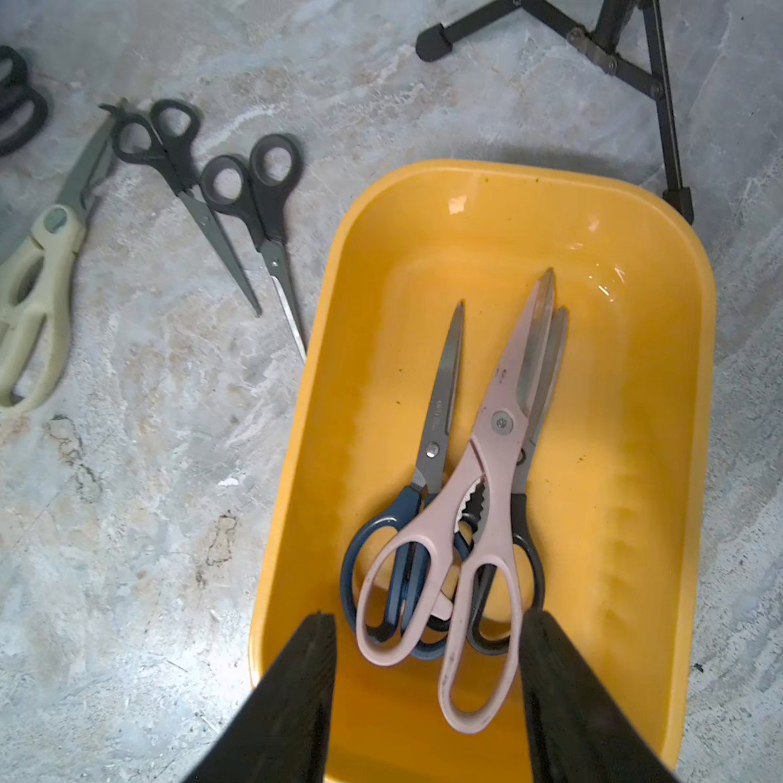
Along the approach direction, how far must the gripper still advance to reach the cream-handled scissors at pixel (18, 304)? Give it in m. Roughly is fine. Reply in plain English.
To be level with the cream-handled scissors at pixel (18, 304), the gripper must still advance 0.20 m.
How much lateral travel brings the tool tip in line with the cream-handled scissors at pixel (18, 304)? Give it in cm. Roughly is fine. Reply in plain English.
The off-center distance of the cream-handled scissors at pixel (18, 304) from the gripper centerline is 25 cm left.
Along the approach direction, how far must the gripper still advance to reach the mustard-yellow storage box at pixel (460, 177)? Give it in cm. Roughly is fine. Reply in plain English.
Moving straight along its axis, the tool tip reaches the level of the mustard-yellow storage box at pixel (460, 177) after 16 cm.
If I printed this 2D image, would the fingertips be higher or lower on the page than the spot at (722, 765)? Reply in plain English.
In the 2D image, the fingertips appear higher than the spot at (722, 765).
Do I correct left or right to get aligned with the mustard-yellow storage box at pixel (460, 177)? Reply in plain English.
Aligning the TCP with the mustard-yellow storage box at pixel (460, 177) requires a shift to the right.
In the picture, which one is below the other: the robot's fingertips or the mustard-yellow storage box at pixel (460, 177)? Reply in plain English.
In the picture, the robot's fingertips are below the mustard-yellow storage box at pixel (460, 177).
